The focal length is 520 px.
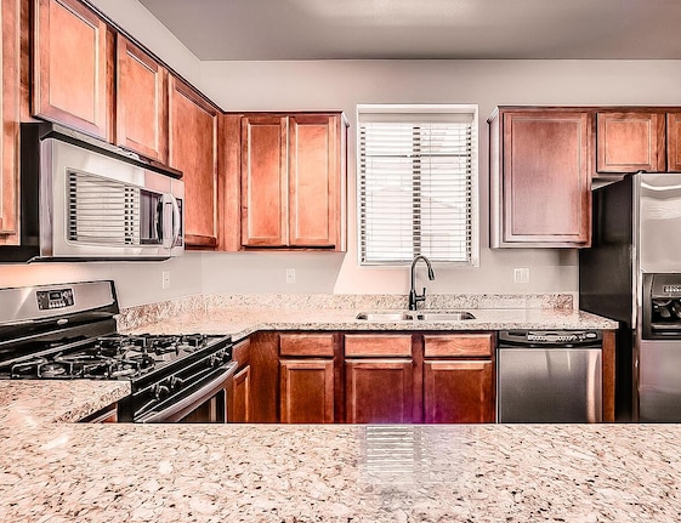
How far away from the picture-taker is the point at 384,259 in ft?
12.5

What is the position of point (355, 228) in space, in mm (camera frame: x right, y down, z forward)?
(105, -235, 3774)

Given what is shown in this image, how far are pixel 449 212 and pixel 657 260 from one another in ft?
4.61

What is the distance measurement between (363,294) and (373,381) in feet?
2.90

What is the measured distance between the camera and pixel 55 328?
2.15 meters

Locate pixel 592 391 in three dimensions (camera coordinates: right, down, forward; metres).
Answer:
(1.43, 0.74, 2.94)

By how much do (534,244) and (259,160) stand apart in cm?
184

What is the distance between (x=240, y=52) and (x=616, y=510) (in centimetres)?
362

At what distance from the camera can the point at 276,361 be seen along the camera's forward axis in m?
3.02

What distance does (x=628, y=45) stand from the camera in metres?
3.46

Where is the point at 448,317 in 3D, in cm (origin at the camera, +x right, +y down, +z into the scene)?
(74, 39, 358)

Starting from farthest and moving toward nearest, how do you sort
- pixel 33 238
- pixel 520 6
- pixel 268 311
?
pixel 268 311
pixel 520 6
pixel 33 238

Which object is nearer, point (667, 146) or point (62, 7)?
point (62, 7)

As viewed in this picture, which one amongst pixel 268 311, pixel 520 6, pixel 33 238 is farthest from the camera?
pixel 268 311

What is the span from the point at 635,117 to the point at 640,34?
0.51 m

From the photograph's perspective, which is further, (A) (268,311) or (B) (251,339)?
(A) (268,311)

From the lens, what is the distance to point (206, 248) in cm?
320

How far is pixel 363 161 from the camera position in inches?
150

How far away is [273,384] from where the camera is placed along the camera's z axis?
9.88 feet

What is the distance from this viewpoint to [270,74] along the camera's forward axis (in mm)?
3802

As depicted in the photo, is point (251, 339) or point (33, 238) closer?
point (33, 238)

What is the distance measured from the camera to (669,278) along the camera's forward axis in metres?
2.76

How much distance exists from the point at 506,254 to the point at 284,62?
211 centimetres
